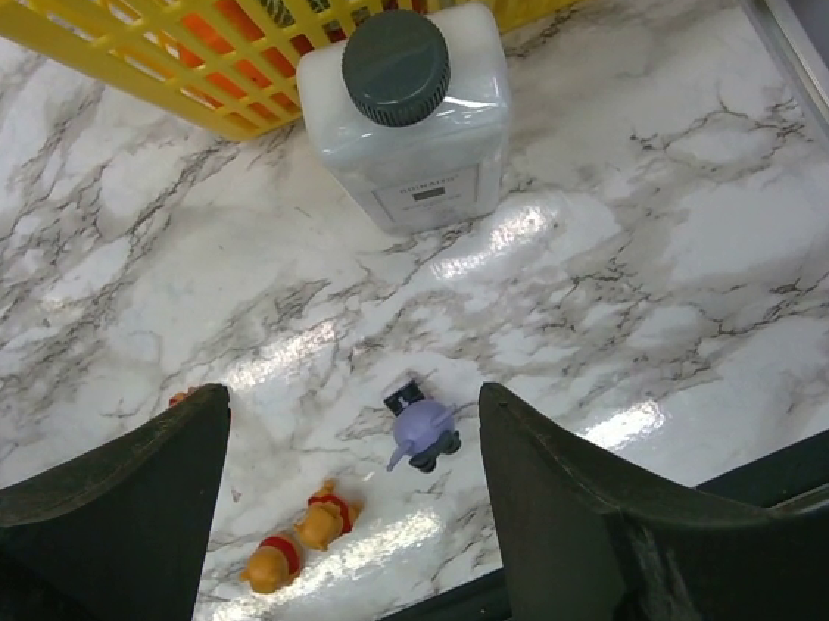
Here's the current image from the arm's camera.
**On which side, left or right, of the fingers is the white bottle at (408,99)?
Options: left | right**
right

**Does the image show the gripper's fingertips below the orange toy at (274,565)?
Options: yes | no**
no

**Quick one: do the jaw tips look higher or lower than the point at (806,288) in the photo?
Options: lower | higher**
lower

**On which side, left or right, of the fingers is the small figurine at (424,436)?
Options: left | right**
right

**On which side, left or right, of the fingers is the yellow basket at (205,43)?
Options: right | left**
left

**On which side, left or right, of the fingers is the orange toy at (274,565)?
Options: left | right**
left

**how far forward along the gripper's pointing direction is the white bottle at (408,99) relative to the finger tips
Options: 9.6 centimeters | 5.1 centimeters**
9.6 centimeters

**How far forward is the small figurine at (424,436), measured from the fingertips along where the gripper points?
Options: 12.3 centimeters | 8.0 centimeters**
8.0 centimeters

